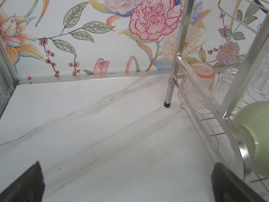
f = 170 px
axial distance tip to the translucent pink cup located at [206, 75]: 25.9 cm
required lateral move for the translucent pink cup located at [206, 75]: right
